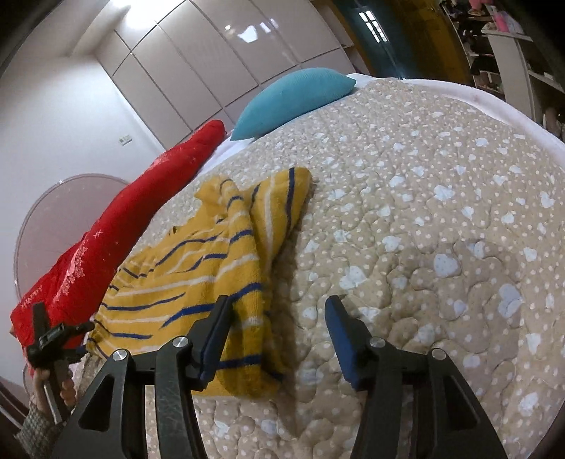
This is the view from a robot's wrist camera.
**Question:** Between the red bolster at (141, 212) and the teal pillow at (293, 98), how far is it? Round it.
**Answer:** 0.61 m.

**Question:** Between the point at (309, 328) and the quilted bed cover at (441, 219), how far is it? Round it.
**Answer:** 0.11 m.

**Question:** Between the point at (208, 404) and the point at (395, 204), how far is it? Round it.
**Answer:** 0.20 m.

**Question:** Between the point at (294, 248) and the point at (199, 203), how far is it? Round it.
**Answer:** 0.36 m.

